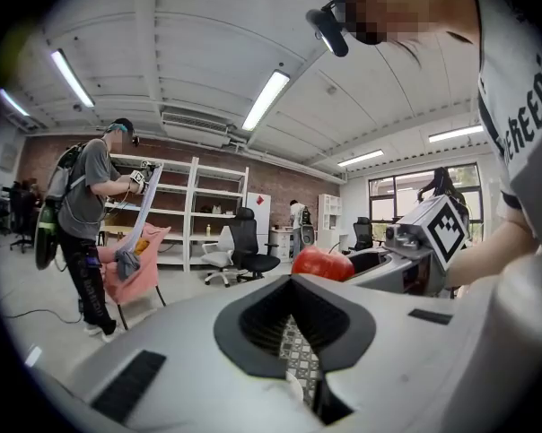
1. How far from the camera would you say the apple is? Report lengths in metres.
0.14 meters, roughly.
